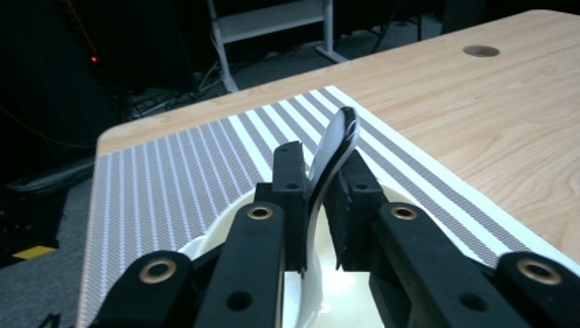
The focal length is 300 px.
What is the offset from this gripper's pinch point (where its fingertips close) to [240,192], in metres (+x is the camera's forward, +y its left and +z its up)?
(0.157, 0.055, -0.018)

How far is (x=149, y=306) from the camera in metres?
0.049

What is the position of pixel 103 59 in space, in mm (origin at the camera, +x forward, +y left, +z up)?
(1777, 1126, 633)

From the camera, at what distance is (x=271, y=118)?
361mm

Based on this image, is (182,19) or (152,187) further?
(182,19)

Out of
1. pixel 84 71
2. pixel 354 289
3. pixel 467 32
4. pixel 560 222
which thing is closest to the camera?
pixel 354 289

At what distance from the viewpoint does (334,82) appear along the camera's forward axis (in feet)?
1.364

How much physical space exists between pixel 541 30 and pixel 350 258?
2.025 feet

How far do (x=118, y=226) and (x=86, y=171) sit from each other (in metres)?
1.348

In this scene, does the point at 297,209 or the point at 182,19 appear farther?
the point at 182,19

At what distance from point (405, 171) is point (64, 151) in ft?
5.099

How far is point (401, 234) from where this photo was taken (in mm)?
65

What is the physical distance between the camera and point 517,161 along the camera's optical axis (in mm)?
264

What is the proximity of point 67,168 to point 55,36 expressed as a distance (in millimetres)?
565

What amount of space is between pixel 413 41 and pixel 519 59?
202.0 centimetres

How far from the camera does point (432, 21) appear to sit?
2.447 meters

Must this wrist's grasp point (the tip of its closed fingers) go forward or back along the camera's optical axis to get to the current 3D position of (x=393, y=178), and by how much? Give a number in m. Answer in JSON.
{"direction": "forward", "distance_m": 0.150}

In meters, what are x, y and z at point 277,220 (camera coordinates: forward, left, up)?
(0.070, 0.003, -0.013)

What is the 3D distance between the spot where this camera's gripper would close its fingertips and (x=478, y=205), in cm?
18.3

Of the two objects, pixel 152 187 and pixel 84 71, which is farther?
pixel 84 71

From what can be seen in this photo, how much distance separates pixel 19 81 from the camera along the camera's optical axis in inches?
44.60

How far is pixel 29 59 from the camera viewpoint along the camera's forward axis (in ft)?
3.661

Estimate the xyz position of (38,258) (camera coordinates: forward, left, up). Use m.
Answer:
(1.040, 0.887, -0.335)

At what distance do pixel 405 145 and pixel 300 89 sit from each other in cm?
17.4

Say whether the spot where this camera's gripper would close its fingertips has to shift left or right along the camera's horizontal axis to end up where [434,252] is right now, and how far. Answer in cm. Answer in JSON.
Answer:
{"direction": "right", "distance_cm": 2.0}

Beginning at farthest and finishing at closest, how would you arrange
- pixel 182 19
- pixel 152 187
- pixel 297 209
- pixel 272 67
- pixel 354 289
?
pixel 272 67, pixel 182 19, pixel 152 187, pixel 354 289, pixel 297 209

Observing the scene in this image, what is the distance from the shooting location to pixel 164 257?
0.060 metres
